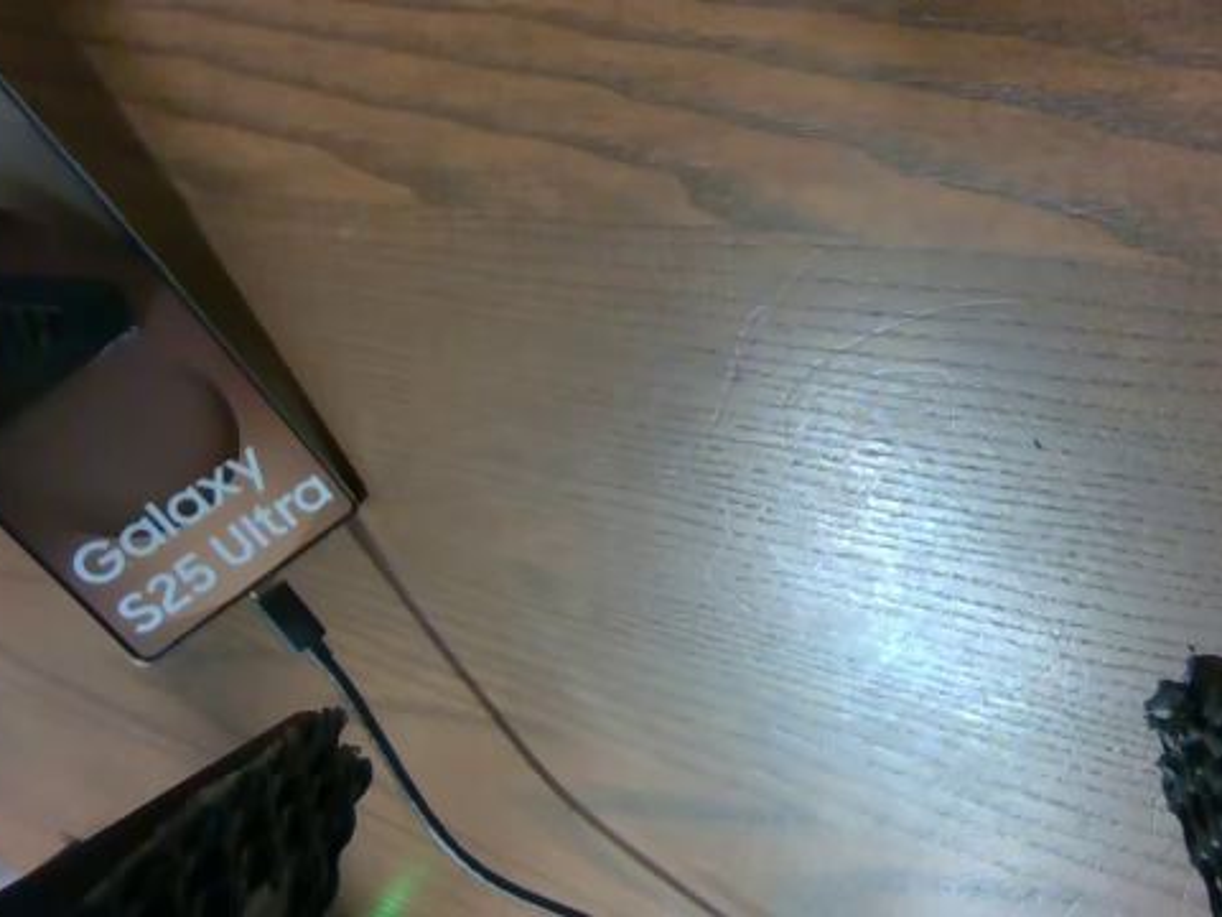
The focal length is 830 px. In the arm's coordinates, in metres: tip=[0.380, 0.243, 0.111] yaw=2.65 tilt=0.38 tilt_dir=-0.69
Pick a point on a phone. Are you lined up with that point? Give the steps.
Phone: pixel (151, 475)
Spot straight below the gripper: (910, 438)
Error right in the picture ~ -0.222 m
Error up in the picture ~ -0.028 m
Picture right, in the arm's axes = (cos(yaw), sin(yaw)) = (cos(2.65), sin(2.65)) = (-0.882, 0.472)
Picture up, in the arm's axes = (-sin(yaw), cos(yaw)) = (-0.472, -0.882)
Move = error right * picture right + error up * picture up = -0.222 * (-0.882, 0.472) + (-0.028) * (-0.472, -0.882) = (0.209, -0.080) m
Goal = tip + move = (0.380, 0.243) + (0.209, -0.080) = (0.589, 0.163) m
Distance to move = sqrt(0.209**2 + (-0.080)**2) = 0.224 m
Lined up (within 0.02 m)? 0.224 >= 0.02, so no
